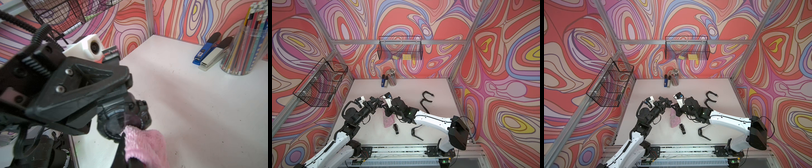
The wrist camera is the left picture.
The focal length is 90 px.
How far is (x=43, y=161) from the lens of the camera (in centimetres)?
24.4

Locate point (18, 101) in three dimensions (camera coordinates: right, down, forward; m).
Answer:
(-0.096, 0.014, 0.081)

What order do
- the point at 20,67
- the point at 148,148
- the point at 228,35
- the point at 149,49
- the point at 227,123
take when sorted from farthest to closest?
the point at 149,49 → the point at 228,35 → the point at 227,123 → the point at 20,67 → the point at 148,148

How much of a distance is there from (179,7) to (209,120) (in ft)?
1.684

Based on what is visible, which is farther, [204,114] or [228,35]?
[228,35]

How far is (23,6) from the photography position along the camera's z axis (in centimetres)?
31.1

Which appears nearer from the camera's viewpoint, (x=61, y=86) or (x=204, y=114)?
(x=61, y=86)

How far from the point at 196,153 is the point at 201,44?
0.486 m

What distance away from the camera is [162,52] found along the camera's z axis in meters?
0.538

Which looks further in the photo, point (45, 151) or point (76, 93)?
point (45, 151)

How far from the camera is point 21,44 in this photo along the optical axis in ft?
1.199

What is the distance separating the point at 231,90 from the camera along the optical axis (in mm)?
312

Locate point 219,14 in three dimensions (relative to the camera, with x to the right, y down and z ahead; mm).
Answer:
(370, -268, 385)

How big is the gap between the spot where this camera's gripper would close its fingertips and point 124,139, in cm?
1.6

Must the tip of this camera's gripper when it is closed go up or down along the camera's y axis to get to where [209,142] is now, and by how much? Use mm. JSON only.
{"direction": "down", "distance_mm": 97}

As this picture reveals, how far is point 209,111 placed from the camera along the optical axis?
0.296 metres

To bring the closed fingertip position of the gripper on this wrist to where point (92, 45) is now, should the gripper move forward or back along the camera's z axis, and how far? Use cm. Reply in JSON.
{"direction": "forward", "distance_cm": 6.9}

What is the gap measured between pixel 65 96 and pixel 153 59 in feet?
1.640

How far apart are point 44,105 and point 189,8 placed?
631 mm

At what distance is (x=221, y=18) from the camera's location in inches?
15.23

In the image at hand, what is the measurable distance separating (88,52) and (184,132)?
0.323 metres

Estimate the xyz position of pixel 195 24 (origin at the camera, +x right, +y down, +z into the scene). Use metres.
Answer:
(0.334, -0.275, 0.470)

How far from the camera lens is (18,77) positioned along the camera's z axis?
85 mm

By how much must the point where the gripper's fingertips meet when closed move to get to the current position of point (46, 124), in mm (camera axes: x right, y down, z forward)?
(-86, -11, 2)

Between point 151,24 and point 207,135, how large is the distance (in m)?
0.656

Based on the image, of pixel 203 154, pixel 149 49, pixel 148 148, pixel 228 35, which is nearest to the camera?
pixel 148 148

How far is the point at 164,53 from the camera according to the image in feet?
1.709
